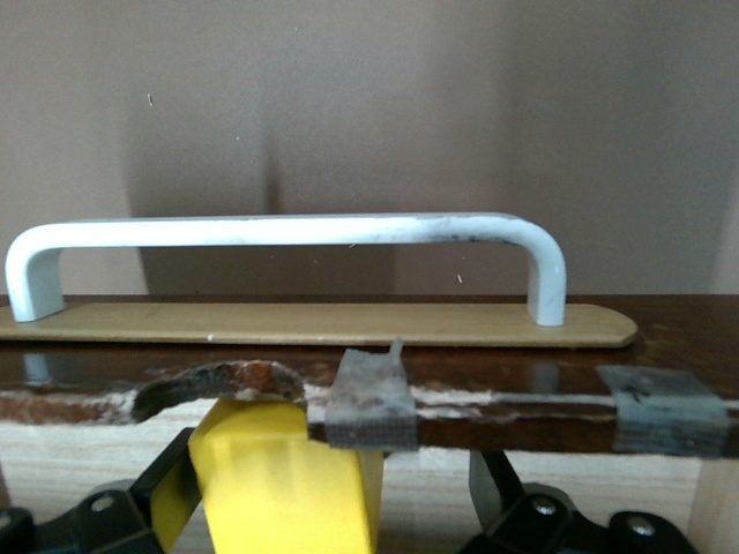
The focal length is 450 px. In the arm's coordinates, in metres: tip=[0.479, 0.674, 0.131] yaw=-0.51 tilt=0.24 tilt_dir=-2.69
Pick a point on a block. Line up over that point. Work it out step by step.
Block: pixel (283, 478)
Where the gripper would land: (342, 441)
Offset right in the picture ≈ -0.010 m
Offset up in the picture ≈ 0.014 m (as if seen from straight overhead; perspective puts the point's pixel below the landing spot)
Picture right, in the arm's axes = (cos(yaw), sin(yaw)) = (cos(-0.51), sin(-0.51)) = (0.873, -0.488)
Picture up, in the arm's axes = (-sin(yaw), cos(yaw)) = (0.488, 0.873)
Move = offset right * picture right + offset up * picture up = -0.010 * (0.873, -0.488) + 0.014 * (0.488, 0.873) = (-0.002, 0.017) m
New position = tip + move = (0.479, 0.674) + (-0.002, 0.017) = (0.477, 0.691) m
Distance to move = sqrt((-0.002)^2 + 0.017^2) = 0.017 m
Lined up already (within 0.02 m)? 0.017 < 0.02, so yes
